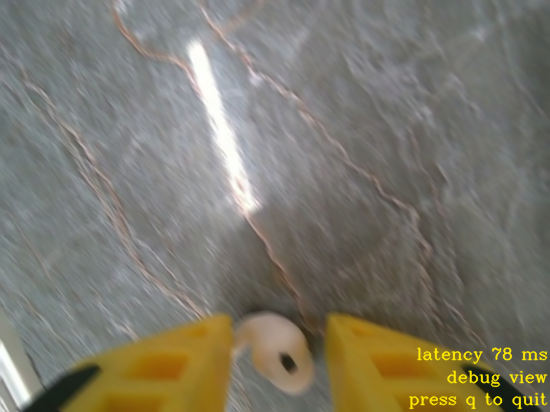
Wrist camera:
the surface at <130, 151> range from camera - 95 mm
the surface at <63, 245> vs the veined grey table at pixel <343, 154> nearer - The veined grey table at pixel <343, 154>
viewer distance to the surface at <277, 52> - 77 mm
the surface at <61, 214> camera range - 108 mm
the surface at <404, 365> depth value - 71 mm
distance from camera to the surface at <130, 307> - 110 mm
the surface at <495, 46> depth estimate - 66 mm
